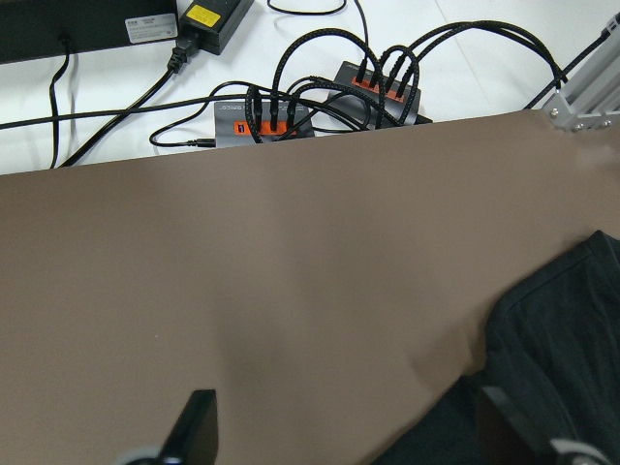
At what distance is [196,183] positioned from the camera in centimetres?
33.0

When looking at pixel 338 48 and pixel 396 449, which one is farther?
pixel 338 48

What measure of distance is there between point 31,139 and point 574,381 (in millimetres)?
470

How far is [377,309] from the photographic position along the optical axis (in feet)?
1.014

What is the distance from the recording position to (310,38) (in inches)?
14.14

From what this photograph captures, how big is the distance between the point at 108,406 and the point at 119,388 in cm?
1.0

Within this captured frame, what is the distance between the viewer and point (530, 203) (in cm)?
37.3

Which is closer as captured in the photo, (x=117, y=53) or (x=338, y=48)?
(x=117, y=53)

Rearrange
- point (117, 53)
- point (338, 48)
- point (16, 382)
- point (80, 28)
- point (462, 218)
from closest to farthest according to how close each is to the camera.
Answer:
point (16, 382) < point (462, 218) < point (80, 28) < point (117, 53) < point (338, 48)

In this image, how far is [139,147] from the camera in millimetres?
406

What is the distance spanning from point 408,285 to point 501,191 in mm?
125

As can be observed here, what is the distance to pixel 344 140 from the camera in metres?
0.368

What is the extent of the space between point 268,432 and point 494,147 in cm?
29.5

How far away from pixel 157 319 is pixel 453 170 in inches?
10.10

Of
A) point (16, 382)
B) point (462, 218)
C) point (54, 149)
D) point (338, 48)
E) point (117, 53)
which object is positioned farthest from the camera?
point (338, 48)

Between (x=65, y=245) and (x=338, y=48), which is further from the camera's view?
(x=338, y=48)

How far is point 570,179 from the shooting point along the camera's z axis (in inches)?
15.41

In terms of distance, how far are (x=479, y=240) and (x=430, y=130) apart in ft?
0.346

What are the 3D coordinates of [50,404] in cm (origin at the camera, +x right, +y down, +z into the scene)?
(-14.5, 9.5, 25.1)

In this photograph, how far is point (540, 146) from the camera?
0.401 meters

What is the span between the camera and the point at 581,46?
595 millimetres

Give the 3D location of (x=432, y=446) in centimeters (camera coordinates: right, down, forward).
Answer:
(7.4, 12.8, 27.3)

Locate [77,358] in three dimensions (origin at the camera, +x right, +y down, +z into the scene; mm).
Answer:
(-137, 73, 264)
